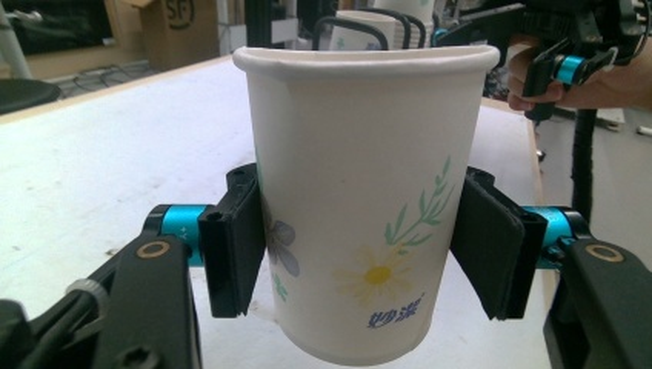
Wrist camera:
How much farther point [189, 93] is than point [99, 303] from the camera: 16 inches.
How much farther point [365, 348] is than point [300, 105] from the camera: 1 inch.
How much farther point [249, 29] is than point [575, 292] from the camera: 53 inches.
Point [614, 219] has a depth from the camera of 54 inches.
